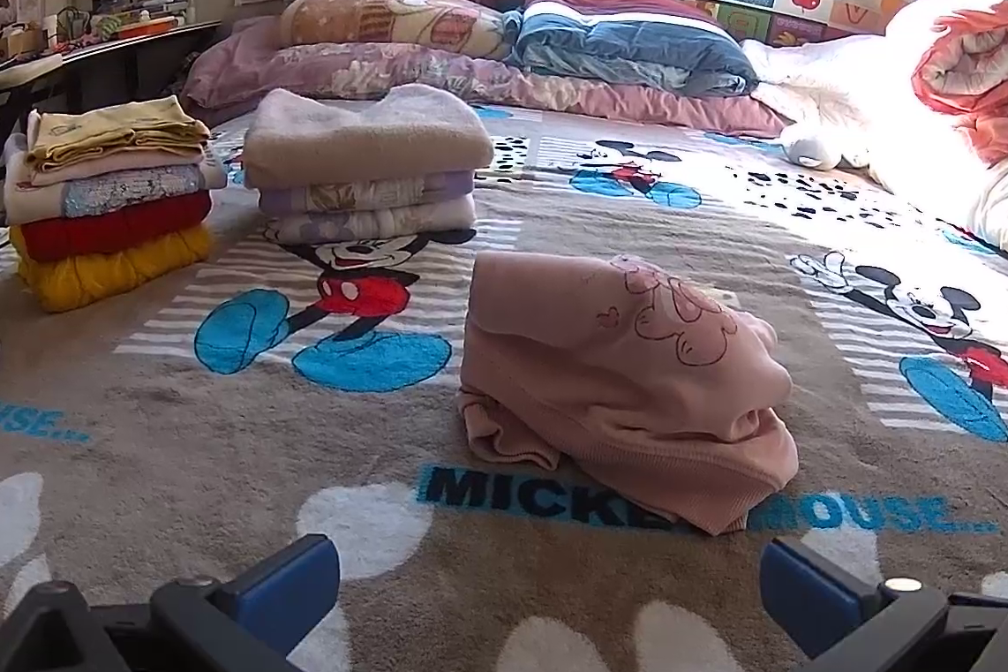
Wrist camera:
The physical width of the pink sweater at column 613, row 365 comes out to 12 cm.
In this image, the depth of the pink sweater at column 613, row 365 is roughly 35 cm.
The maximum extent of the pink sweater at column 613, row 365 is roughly 20 cm.
